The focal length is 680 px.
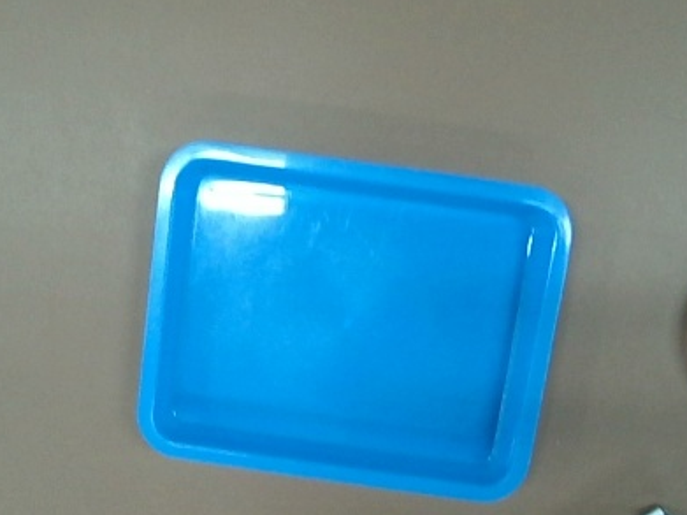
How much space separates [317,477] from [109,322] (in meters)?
0.224

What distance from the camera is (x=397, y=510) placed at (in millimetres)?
592

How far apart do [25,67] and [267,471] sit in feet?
1.298

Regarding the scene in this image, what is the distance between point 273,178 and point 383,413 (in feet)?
0.732

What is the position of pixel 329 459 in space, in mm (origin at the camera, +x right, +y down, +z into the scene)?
(-12, 174, 570)

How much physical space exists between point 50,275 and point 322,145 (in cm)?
26.0

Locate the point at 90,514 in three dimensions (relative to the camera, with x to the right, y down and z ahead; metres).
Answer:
(-0.231, 0.233, 0.591)

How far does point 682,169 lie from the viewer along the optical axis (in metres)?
0.581

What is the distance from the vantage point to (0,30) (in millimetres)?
575

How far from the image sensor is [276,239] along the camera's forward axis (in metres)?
0.583

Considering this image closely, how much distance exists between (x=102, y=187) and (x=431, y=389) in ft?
1.085

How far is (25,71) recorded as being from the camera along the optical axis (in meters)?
0.576

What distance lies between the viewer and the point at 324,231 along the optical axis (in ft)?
1.911

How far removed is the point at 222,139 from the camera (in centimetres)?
57.9

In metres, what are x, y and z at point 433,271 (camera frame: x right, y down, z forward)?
(0.076, 0.013, 0.584)

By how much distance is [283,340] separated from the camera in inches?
23.08

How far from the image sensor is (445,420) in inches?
23.20

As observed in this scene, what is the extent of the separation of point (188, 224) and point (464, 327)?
0.251 meters
